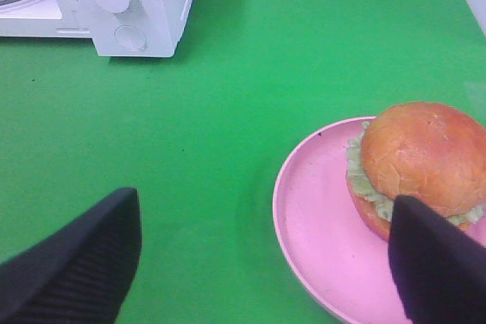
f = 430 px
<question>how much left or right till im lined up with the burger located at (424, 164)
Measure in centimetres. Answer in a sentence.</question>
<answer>Measured sideways from the fingers, the position of the burger located at (424, 164) is 10.5 centimetres to the right.</answer>
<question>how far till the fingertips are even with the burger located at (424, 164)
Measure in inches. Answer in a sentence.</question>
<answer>The fingertips would draw level with the burger located at (424, 164) after a forward move of 5.9 inches.</answer>
